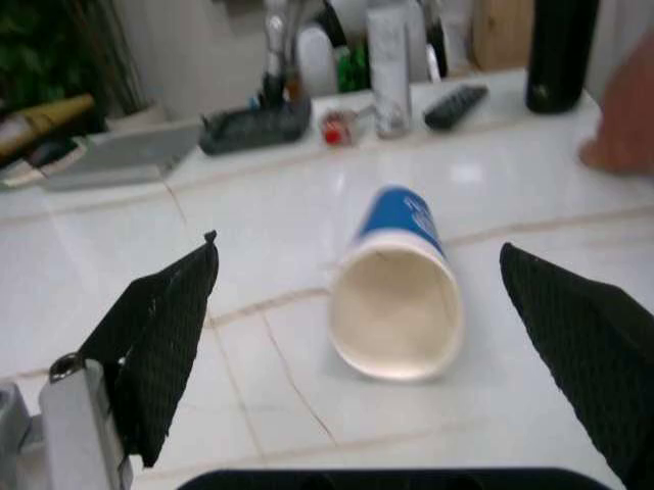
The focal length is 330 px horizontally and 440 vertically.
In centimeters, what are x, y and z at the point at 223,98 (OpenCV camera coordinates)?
(-78.8, -89.4, 267.4)

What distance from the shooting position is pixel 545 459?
0.671 ft

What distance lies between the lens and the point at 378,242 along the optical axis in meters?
0.248

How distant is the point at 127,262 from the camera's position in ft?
1.627

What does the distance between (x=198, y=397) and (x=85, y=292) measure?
28.2 cm

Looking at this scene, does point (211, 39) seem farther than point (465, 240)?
Yes

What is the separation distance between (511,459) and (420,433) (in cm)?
5.7

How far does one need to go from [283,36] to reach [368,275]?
65.6 centimetres

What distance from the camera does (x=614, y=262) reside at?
11.87 inches

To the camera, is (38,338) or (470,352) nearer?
(470,352)

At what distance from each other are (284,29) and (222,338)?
0.629m

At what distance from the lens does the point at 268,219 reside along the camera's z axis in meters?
0.495

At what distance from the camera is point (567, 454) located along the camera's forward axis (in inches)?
8.06

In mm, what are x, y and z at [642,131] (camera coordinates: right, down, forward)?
(368, -98, 373)

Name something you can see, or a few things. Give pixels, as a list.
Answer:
- cup (399, 296)

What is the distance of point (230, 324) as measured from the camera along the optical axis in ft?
1.165

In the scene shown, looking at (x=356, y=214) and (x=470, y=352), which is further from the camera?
(x=356, y=214)

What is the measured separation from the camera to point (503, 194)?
0.412 m
